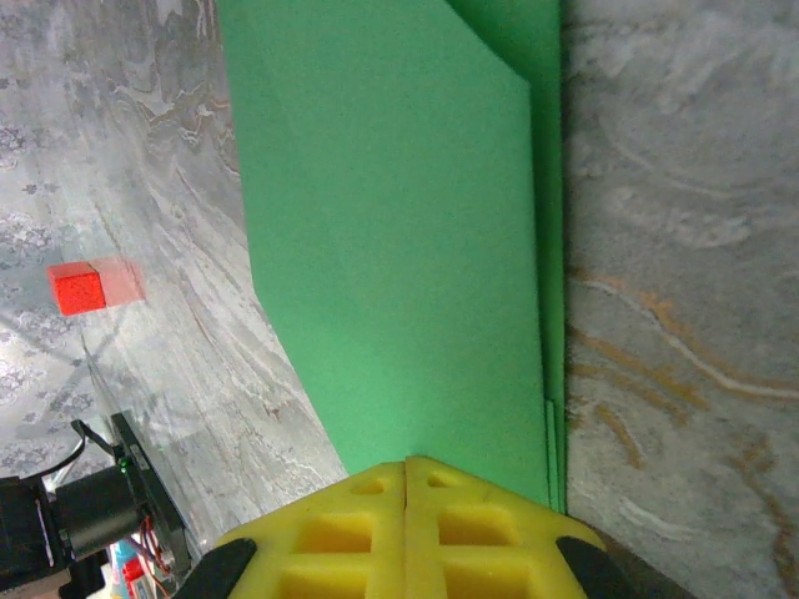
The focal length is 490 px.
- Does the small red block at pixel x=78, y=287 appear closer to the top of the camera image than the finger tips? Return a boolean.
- true
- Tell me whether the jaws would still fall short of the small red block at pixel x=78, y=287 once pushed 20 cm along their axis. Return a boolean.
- true
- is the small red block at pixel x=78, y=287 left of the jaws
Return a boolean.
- true
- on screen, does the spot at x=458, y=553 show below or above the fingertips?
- below
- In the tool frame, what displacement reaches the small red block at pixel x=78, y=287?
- left 24.9 cm, down 7.8 cm and forward 27.2 cm
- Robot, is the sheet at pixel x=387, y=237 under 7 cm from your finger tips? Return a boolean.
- true
